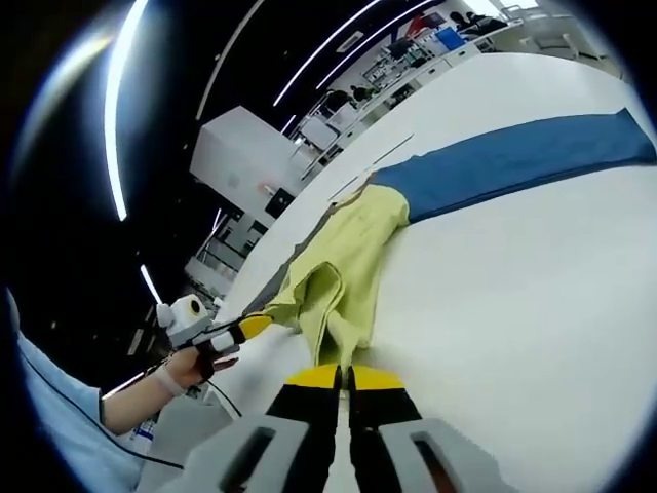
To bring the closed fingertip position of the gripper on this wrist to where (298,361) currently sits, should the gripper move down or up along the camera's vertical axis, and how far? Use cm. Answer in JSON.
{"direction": "down", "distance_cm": 6.1}

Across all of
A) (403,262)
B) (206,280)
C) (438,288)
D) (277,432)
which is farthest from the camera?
(206,280)

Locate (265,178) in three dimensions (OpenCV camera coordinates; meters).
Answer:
(-0.984, -1.111, 2.610)

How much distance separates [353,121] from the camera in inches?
77.37

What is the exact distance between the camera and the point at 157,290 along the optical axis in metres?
4.050

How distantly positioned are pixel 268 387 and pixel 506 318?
11.10 inches

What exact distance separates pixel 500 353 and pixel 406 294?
0.094 m

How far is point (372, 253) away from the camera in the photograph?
0.736 feet

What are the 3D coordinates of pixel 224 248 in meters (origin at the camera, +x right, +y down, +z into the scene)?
(-2.997, -0.358, 5.075)

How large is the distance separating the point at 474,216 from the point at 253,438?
197 millimetres

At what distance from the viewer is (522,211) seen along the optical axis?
0.113m

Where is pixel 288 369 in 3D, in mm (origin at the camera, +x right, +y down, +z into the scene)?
(-62, 132, 238)

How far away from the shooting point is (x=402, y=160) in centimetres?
33.3

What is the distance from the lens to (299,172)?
8.927 feet

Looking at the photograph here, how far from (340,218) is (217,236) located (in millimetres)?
5636

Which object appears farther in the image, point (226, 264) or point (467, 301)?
point (226, 264)

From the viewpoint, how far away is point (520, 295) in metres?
0.090

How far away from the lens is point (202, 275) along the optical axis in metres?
4.894

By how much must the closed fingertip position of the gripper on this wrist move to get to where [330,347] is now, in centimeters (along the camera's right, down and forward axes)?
(-1.9, 2.0, 5.2)

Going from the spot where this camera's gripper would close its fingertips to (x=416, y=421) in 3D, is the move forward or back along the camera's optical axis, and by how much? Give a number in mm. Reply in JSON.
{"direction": "back", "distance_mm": 74}

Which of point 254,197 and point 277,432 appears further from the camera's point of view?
point 254,197

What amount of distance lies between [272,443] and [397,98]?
5105 millimetres

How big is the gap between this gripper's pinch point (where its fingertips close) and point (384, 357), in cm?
3.3

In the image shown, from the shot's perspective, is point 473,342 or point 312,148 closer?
point 473,342

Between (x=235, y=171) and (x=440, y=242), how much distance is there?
10.319 feet

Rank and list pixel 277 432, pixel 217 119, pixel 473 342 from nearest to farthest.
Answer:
pixel 277 432
pixel 473 342
pixel 217 119

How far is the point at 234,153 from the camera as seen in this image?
2.398 m
